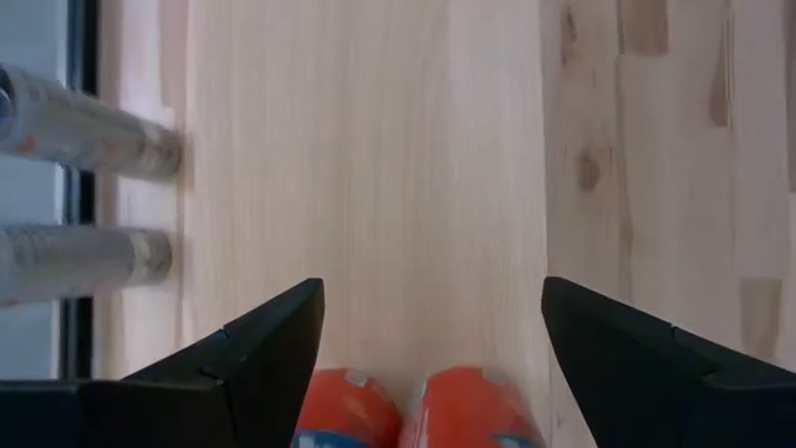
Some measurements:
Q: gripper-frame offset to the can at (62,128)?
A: Shift 0.241 m to the left, 0.026 m up and 0.180 m forward.
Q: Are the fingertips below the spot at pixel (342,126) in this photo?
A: Yes.
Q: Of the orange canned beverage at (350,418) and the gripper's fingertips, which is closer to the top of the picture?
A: The gripper's fingertips are closer to the top edge than the orange canned beverage at (350,418).
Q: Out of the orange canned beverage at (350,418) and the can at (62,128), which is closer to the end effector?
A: My pick is the orange canned beverage.
